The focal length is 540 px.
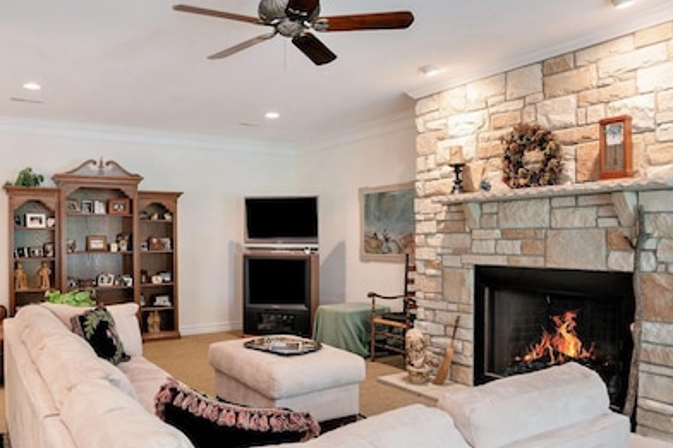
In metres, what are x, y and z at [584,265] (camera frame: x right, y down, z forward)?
(1.57, 0.27, 3.77)

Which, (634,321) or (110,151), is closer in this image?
(634,321)

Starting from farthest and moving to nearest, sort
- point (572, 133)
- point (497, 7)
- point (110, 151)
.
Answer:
point (110, 151)
point (572, 133)
point (497, 7)

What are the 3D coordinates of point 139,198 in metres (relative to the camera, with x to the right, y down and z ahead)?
(-2.33, -0.31, 6.06)

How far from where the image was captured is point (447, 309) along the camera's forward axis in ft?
15.3

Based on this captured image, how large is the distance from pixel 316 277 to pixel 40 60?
12.5 feet

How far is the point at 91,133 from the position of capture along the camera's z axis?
5.85 metres

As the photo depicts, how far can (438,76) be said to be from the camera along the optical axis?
4504 millimetres

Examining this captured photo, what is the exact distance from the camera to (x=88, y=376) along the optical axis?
67.2 inches

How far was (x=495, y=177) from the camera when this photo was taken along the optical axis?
4.34m

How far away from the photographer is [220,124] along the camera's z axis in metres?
6.00

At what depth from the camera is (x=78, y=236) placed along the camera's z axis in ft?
19.3

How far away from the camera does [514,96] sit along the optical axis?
13.8ft

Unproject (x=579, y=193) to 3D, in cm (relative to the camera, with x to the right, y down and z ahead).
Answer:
(149, -19, 366)

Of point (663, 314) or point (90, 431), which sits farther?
point (663, 314)

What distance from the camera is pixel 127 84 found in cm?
428

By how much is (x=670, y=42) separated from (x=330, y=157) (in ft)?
13.1

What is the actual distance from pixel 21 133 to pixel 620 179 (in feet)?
18.0

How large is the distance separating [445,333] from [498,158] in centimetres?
149

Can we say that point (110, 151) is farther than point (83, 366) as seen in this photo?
Yes

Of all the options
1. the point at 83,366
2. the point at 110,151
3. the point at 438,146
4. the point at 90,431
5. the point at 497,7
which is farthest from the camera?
the point at 110,151

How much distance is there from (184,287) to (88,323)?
355 cm

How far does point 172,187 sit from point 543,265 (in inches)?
171
